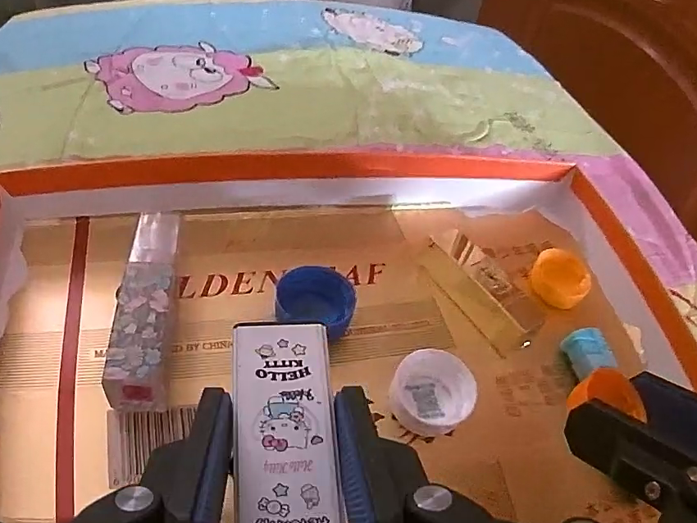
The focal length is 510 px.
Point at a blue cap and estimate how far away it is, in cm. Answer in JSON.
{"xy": [311, 293], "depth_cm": 19.1}
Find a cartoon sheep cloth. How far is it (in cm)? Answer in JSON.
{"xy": [142, 78], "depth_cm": 31.8}
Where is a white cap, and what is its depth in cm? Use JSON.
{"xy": [434, 388], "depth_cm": 16.8}
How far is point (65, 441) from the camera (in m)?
0.151
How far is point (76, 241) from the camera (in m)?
0.209
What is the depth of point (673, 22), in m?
0.452
